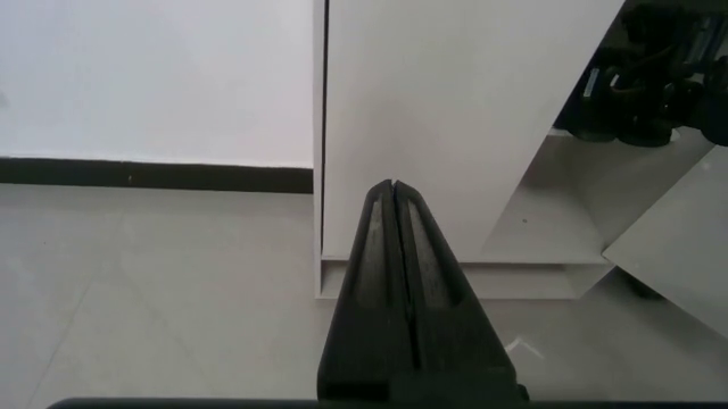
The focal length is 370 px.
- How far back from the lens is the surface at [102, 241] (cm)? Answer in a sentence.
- From the lens, the surface at [102, 241] is about 63.7 centimetres away.
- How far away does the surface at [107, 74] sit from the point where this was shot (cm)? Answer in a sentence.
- The surface at [107, 74] lies at roughly 56.3 centimetres from the camera.
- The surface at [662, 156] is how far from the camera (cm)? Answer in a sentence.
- The depth of the surface at [662, 156] is 45.7 centimetres.
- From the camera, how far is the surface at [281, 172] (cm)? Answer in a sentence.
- Seen from the camera, the surface at [281, 172] lies at a depth of 69.9 centimetres.
